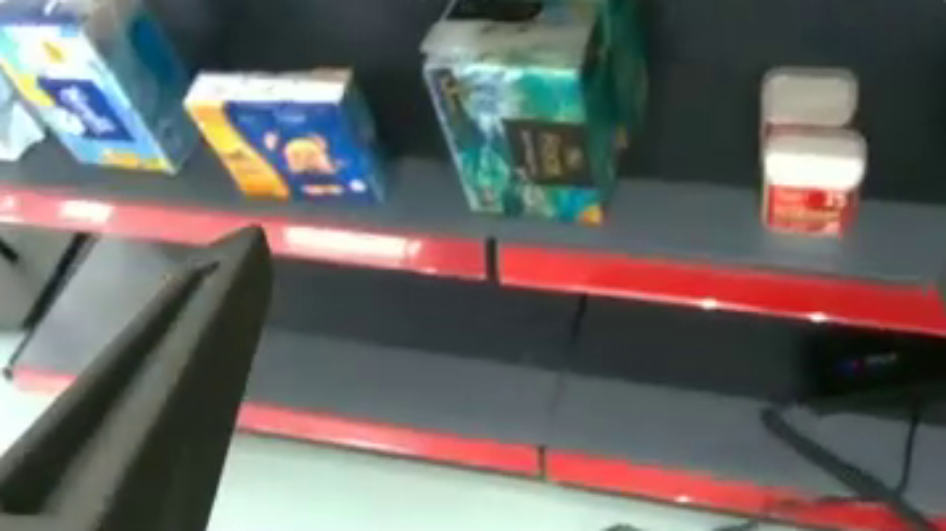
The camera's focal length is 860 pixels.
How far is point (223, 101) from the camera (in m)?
0.78
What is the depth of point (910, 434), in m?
1.03
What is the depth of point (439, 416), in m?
1.09
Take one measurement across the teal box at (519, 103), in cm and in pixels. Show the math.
True size ≈ 19.5 cm
Endpoints: (510, 213), (529, 0)
Size in pixels = √((529 − 510)² + (213 − 0)²) = 214 px
